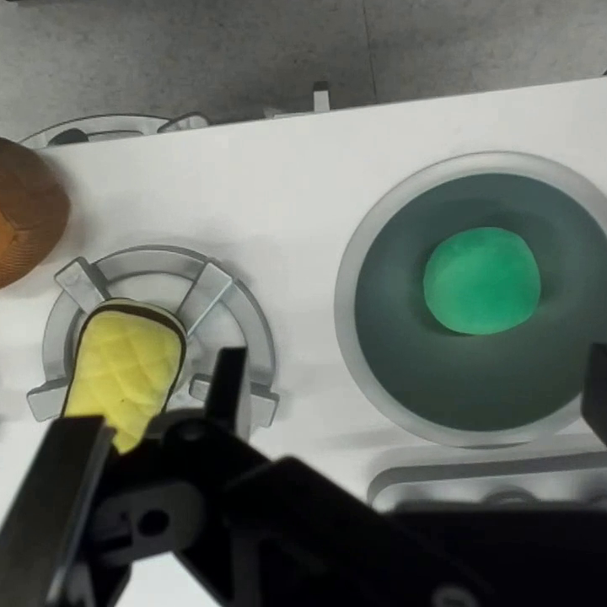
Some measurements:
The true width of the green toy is 2.6 inches.
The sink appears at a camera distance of 14.2 inches.
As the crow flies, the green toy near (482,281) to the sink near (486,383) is 2.4 inches.
